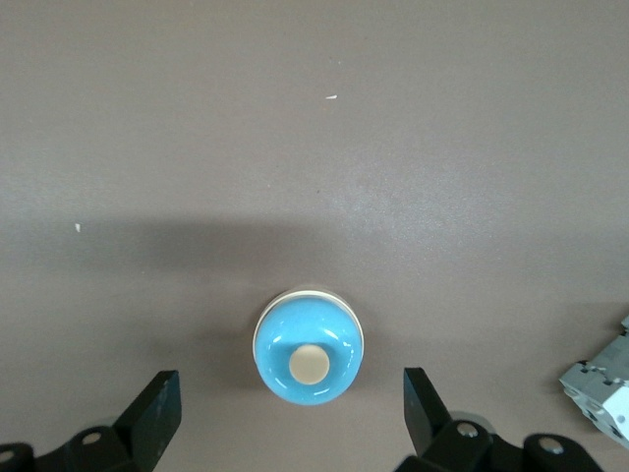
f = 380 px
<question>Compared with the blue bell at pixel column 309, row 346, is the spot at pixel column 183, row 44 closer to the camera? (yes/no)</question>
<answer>No</answer>
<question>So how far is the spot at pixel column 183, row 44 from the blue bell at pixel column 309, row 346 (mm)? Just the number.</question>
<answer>184</answer>
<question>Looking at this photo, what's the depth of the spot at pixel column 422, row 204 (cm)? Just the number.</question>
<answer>23</answer>
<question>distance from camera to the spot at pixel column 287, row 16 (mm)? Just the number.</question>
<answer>221</answer>
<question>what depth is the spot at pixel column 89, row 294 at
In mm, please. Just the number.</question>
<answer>221</answer>
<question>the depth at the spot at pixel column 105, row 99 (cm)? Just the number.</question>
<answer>22</answer>
